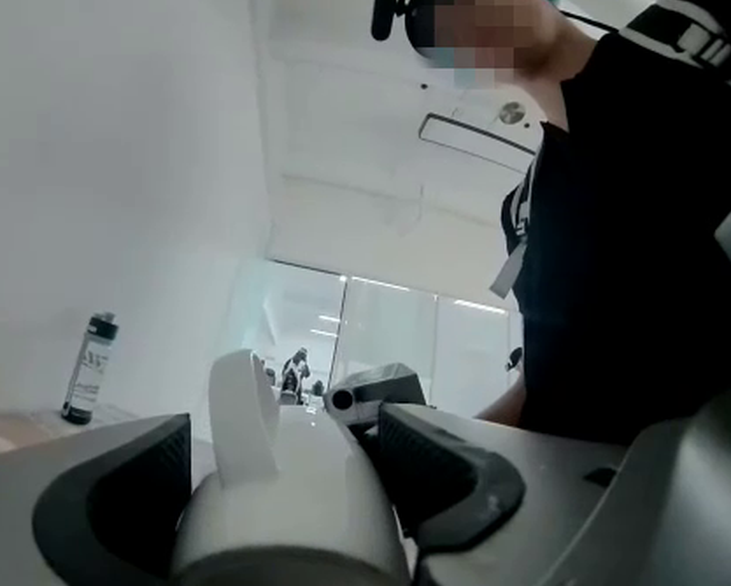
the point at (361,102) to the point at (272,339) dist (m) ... 2.69
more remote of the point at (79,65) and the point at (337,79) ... point at (337,79)
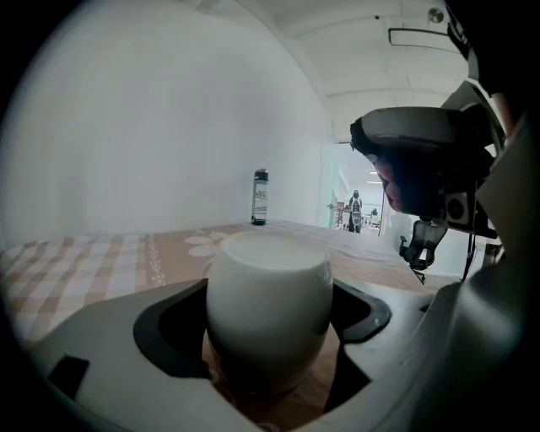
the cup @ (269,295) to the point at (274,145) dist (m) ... 0.80
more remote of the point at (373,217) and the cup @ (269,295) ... point at (373,217)
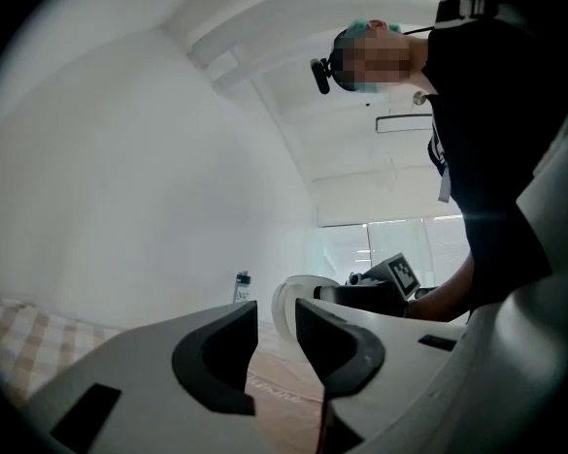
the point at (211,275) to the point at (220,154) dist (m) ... 0.57
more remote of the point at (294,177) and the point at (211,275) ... point at (294,177)
